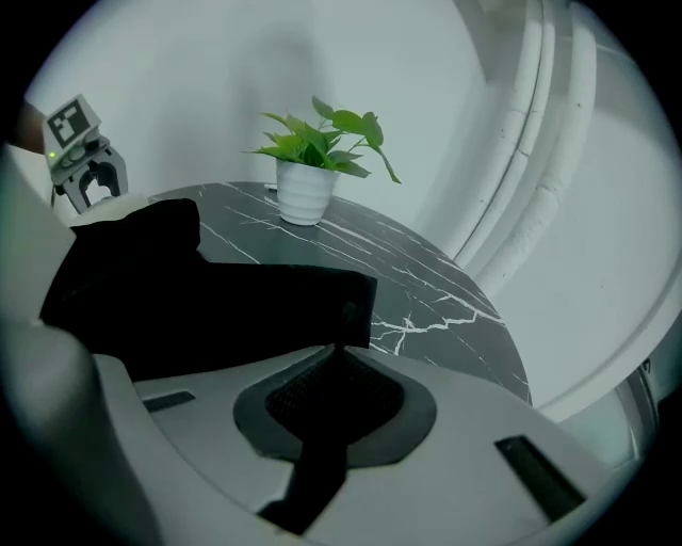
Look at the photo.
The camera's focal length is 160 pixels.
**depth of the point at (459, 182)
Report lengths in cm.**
64.6 cm

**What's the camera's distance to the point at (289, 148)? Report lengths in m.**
0.188 m

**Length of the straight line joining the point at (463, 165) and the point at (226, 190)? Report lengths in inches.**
38.3 in

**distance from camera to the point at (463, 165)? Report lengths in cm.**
59.1 cm

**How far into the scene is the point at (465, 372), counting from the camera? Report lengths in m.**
0.124 m

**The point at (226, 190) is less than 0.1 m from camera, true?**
no

